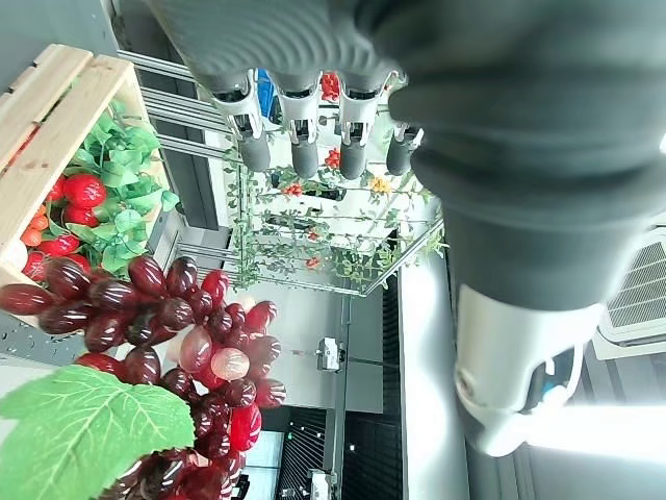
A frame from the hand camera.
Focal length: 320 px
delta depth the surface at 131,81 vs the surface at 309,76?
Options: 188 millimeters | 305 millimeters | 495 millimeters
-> 495 millimeters
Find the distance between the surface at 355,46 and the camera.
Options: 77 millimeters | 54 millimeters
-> 77 millimeters
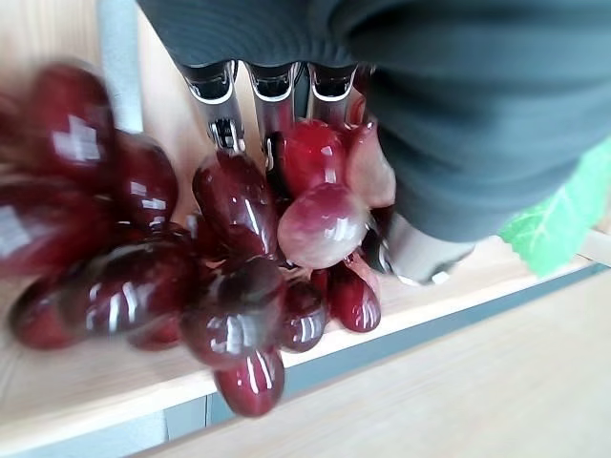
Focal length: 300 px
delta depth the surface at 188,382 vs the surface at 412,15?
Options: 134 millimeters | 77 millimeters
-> 77 millimeters
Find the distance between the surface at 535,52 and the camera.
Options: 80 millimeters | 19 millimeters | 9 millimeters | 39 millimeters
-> 39 millimeters
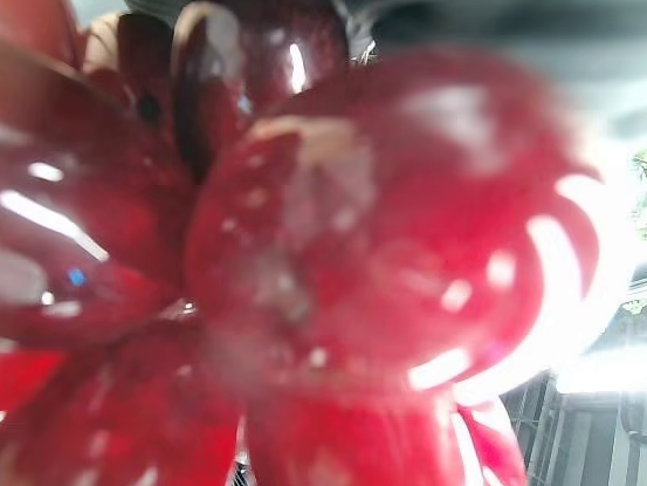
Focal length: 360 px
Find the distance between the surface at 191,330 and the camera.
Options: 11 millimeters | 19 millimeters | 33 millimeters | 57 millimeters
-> 57 millimeters
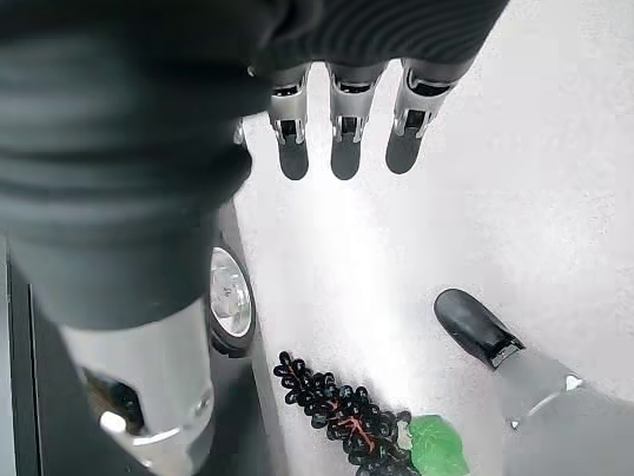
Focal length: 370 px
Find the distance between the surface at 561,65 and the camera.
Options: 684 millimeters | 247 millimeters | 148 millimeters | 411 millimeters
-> 684 millimeters
